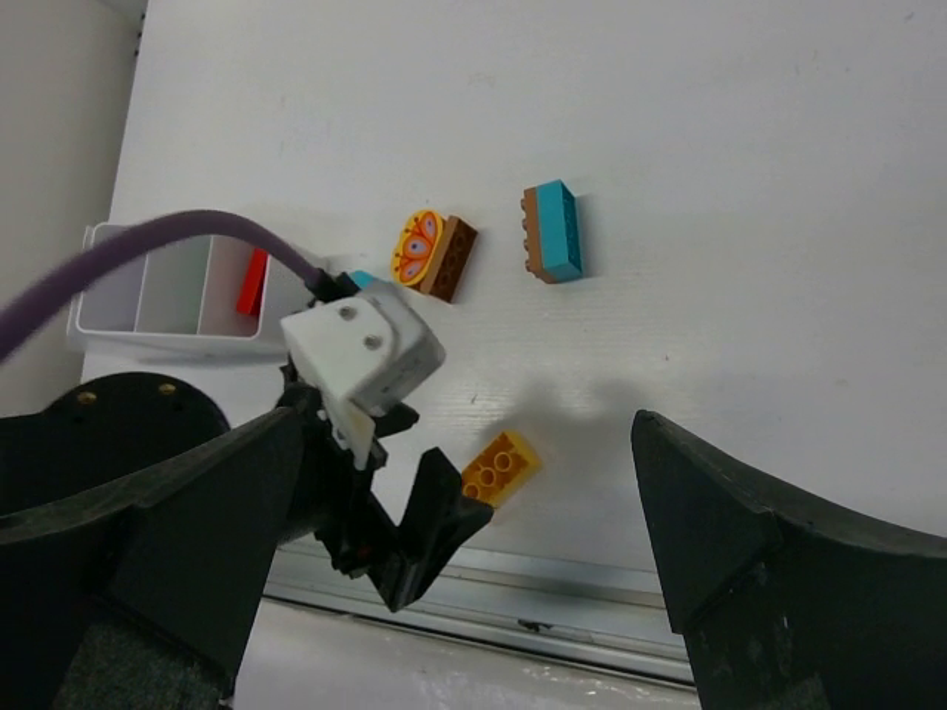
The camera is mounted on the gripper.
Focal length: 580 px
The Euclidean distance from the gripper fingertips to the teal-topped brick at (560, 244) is 27.2 centimetres.
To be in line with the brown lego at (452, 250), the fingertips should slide 2.3 centimetres to the left.
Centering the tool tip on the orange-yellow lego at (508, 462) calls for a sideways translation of 2.0 centimetres to the right.
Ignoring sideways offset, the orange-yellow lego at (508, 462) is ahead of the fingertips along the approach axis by 12.2 centimetres.
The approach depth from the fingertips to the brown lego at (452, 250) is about 27.2 centimetres.
